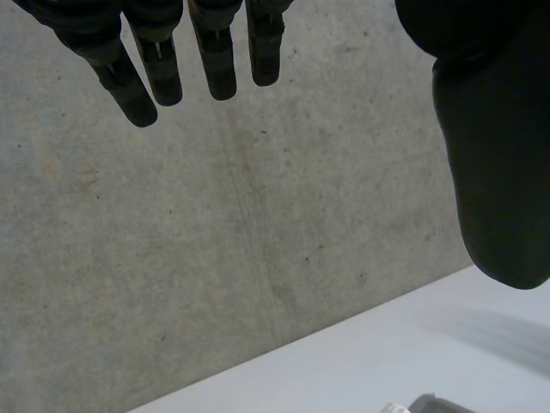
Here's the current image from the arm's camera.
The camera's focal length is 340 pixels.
What's the distance from my viewpoint to pixel [165, 146], in cm?
60.9 cm
I'd like the distance from the camera to pixel [78, 177]. In cm, please.
56.5 cm
What is the true 3D distance from pixel [430, 272] to pixel [207, 379], in cm?
54.8 cm
Is pixel [392, 33] out past 150 cm from the camera? Yes or no?
No
Give the range difference of pixel [332, 20] relative to pixel [67, 305]. In cm, please.
15.8 cm
Compare the depth of pixel [430, 272] and pixel [207, 379]. Which is farther?
Pixel [430, 272]
Quick check: how far is pixel [67, 305] from pixel [332, 20], in cm?
75.1 cm
